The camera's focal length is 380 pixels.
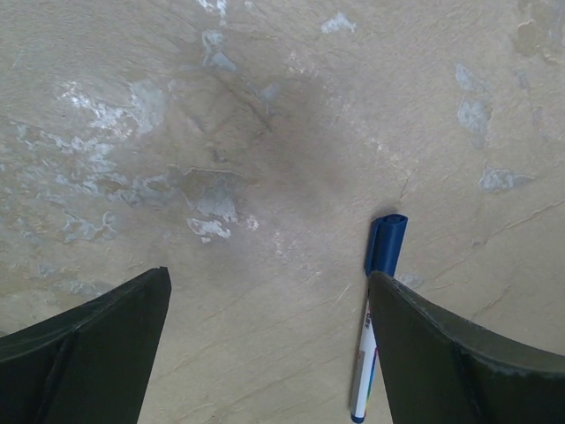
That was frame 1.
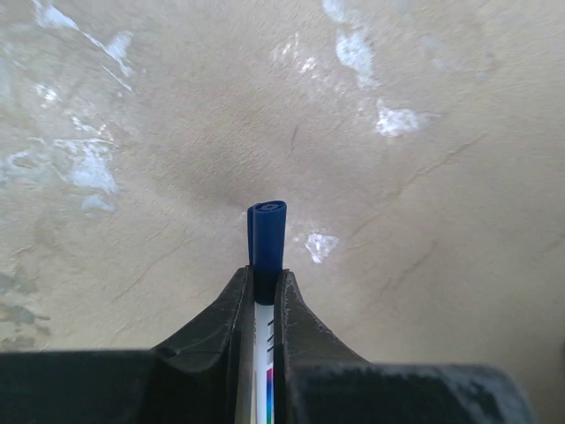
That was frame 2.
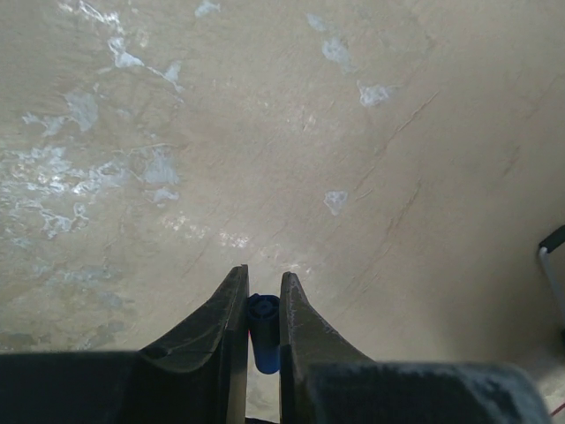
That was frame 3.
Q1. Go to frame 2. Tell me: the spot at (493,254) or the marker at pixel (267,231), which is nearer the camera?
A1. The marker at pixel (267,231).

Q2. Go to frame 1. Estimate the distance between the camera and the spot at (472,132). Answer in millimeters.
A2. Approx. 170mm.

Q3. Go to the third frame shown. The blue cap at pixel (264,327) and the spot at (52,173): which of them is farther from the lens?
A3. The spot at (52,173).

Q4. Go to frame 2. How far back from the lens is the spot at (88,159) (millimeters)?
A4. Approx. 159mm.

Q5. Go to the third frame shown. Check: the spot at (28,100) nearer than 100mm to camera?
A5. No.

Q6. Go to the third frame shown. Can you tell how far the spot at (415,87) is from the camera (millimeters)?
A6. Approx. 236mm.

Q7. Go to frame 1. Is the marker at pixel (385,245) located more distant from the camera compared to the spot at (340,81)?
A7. Yes.

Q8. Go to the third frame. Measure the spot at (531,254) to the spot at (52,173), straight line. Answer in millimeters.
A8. Approx. 349mm.

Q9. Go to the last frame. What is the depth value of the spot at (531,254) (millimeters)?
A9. Approx. 307mm.

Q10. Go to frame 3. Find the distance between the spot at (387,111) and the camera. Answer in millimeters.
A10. Approx. 236mm.

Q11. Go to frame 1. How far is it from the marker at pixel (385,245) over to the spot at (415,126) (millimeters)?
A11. Approx. 56mm.

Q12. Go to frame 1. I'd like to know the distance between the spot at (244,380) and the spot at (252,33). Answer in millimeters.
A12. Approx. 183mm.

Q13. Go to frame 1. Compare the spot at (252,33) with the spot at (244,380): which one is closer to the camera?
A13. The spot at (252,33).

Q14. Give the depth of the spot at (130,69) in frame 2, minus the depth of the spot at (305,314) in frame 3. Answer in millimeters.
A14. 48mm.

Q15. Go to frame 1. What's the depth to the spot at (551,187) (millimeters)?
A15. Approx. 186mm.

